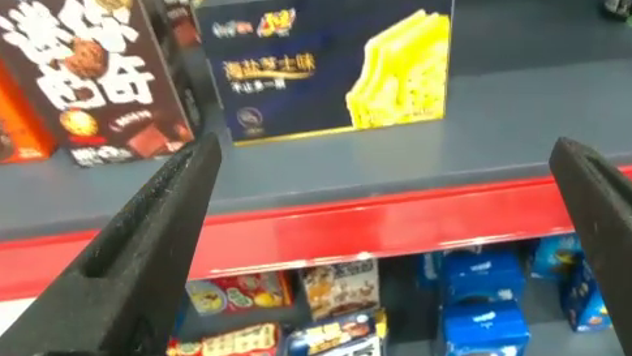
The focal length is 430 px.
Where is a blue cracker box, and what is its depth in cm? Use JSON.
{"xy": [484, 339], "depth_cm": 48.3}
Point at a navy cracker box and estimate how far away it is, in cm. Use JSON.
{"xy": [327, 44], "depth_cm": 26.7}
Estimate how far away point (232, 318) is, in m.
0.617
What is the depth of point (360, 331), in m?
0.461
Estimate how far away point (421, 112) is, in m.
0.309
